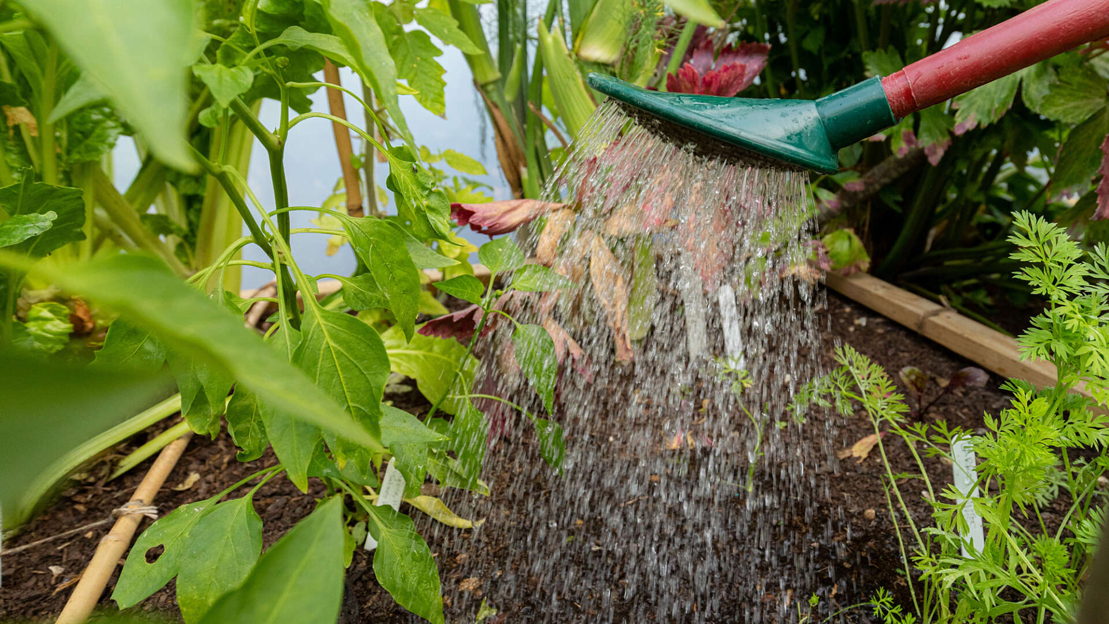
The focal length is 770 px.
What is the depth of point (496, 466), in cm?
80.1
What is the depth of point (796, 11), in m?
1.133
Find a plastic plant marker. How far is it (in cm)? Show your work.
Pixel: (967, 491)
Endpoints: (961, 437), (975, 550)
Apparent span = √((975 − 961)² + (550 − 437)²) = 114 px
True span ≈ 8.7 cm
Distance = focal length × true span ÷ apparent span = 770 × 8.7 ÷ 114 = 58.8 cm
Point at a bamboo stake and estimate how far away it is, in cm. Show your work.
Pixel: (119, 538)
Endpoints: (68, 622), (190, 431)
Apparent span = √((190 − 68)² + (622 − 431)²) = 227 px
True span ≈ 18.8 cm
Distance = focal length × true span ÷ apparent span = 770 × 18.8 ÷ 227 = 63.8 cm
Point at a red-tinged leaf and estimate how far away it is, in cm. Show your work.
Pixel: (499, 214)
Endpoints: (451, 218), (565, 207)
Apparent span = √((565 − 451)² + (218 − 207)²) = 115 px
True span ≈ 11.7 cm
Distance = focal length × true span ÷ apparent span = 770 × 11.7 ÷ 115 = 78.3 cm
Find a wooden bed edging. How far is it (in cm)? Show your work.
Pixel: (945, 329)
Endpoints: (830, 273), (1087, 396)
Apparent span = √((1087 − 830)² + (396 − 273)²) = 285 px
True span ≈ 36.6 cm
Distance = focal length × true span ÷ apparent span = 770 × 36.6 ÷ 285 = 98.9 cm
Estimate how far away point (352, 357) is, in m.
0.395
